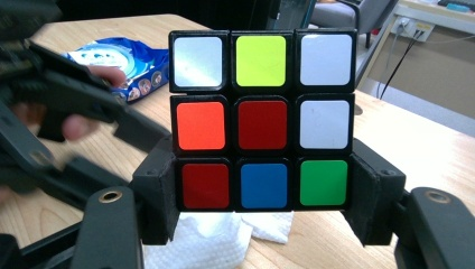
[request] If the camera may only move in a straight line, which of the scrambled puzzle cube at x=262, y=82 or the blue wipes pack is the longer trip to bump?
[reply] the blue wipes pack
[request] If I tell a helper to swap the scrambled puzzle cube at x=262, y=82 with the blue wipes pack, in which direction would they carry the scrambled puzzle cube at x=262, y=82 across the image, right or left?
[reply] left
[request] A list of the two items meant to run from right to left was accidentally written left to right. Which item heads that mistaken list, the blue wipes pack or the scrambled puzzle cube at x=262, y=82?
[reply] the blue wipes pack
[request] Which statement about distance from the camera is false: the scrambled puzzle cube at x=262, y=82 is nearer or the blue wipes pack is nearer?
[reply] the blue wipes pack is nearer
